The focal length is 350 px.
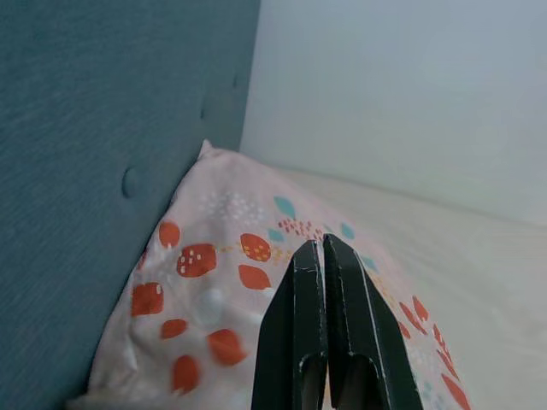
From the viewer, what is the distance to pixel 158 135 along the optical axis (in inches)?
11.10

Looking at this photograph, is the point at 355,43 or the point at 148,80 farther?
the point at 355,43

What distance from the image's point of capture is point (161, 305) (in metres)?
0.264

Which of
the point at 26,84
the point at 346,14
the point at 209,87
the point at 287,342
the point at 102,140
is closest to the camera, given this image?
the point at 287,342

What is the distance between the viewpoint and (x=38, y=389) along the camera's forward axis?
18.5cm

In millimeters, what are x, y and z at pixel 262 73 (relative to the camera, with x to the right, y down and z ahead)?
(-35, -325, 858)

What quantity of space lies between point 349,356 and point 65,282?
17.6 cm

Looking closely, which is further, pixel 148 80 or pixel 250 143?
pixel 250 143

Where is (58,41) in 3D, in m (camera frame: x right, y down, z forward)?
(-0.089, -0.067, 0.142)

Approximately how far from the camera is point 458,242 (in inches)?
32.40

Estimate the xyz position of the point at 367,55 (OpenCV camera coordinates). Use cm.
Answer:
(21.8, -36.1, 83.1)

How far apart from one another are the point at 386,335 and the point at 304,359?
0.060 ft

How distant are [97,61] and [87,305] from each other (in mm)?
147

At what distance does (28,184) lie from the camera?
0.142 m

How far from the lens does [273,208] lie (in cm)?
38.5

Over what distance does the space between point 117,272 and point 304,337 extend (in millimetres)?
225

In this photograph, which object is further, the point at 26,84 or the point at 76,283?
the point at 76,283

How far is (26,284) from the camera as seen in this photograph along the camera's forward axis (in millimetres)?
155

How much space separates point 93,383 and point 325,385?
8.45 inches

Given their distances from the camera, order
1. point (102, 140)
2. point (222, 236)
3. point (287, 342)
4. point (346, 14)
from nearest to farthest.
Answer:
point (287, 342), point (102, 140), point (222, 236), point (346, 14)

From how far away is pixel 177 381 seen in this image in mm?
209

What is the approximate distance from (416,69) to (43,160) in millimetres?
878

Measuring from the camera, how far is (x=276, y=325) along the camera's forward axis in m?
0.076
